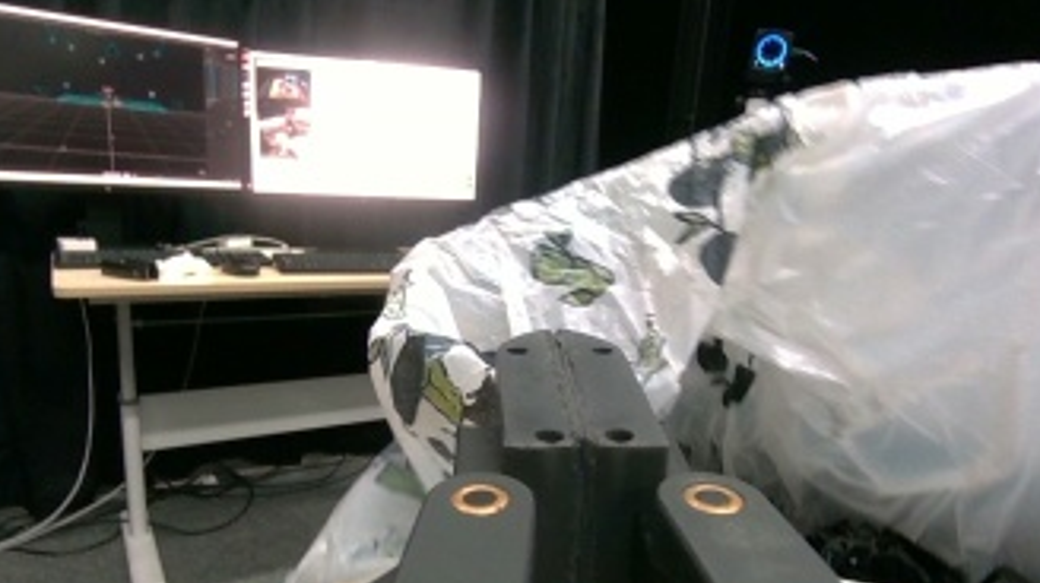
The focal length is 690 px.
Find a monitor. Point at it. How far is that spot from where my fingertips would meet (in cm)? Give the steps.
Where the fingertips would meet: at (550, 393), depth ≈ 11.2 cm
Monitor: at (71, 99), depth ≈ 143.0 cm
Forward = object depth - fingertip depth = 143.0 - 11.2 = 131.8 cm
Right of the fingertips ≈ -87.9 cm
Down from the fingertips ≈ -53.9 cm
Distance = √(forward² + right² + down²) = √(131.8² + (-87.9)² + (-53.9)²) = 167.3 cm
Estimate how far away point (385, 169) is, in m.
1.76
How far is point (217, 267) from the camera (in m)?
1.42
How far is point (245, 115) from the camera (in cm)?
162.6
